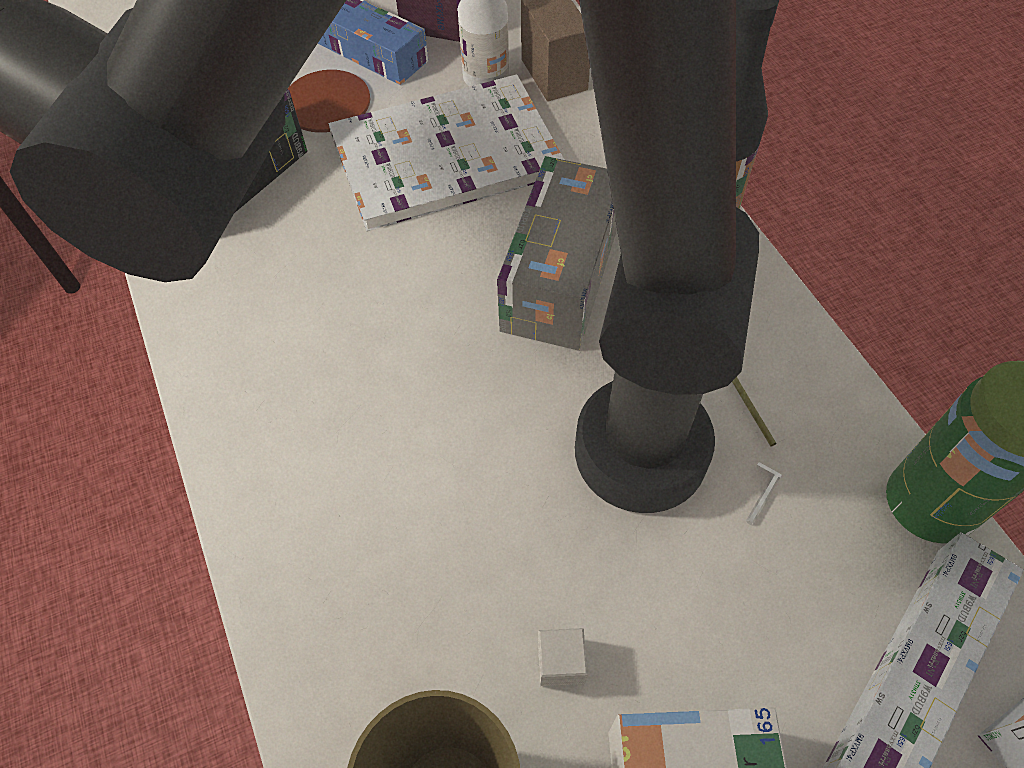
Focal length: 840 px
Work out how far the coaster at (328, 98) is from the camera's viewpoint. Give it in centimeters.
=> 83.1 cm
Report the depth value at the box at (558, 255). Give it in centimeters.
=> 64.0 cm
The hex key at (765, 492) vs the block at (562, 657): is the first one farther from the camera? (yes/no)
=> yes
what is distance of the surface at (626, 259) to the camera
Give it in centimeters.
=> 42.1 cm
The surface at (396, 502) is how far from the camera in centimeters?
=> 61.4 cm
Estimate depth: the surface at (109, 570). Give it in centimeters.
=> 124.8 cm
